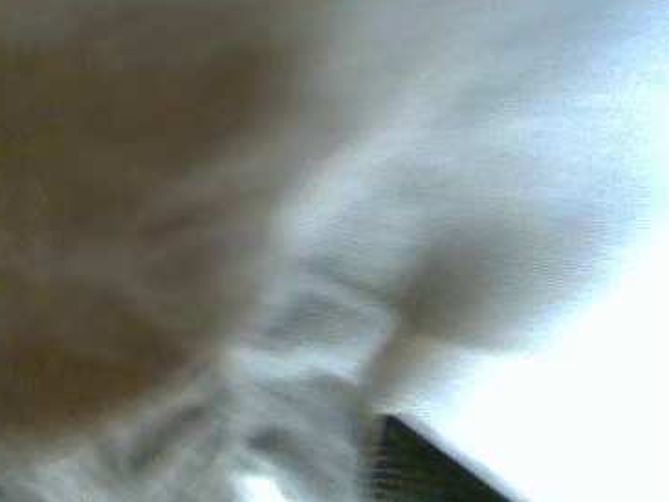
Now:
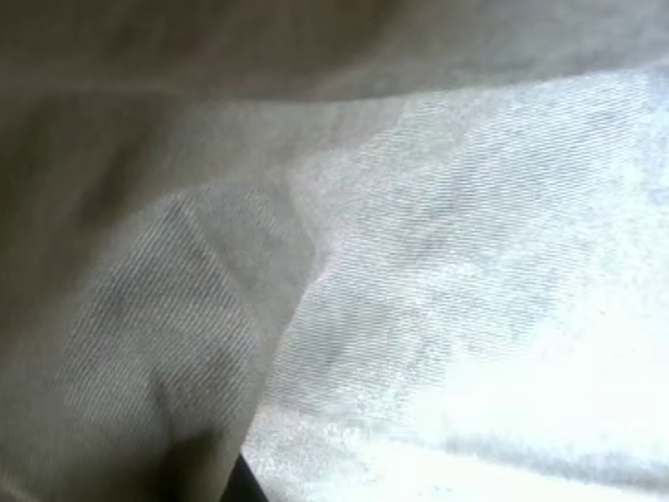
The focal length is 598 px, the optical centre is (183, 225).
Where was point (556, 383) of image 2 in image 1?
out of view
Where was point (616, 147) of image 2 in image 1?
out of view
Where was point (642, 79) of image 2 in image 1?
out of view
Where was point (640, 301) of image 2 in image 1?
out of view
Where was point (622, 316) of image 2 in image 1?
out of view
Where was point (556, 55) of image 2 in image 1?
out of view
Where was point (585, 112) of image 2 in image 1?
out of view
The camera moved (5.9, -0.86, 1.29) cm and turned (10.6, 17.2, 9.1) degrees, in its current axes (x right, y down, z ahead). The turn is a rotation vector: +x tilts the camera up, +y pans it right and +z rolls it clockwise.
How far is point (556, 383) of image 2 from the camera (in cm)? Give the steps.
Match in image 1: out of view, so can't triangulate
Depth ≈ 10.8 cm
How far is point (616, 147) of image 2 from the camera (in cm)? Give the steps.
Match in image 1: out of view, so can't triangulate
Depth ≈ 10.0 cm
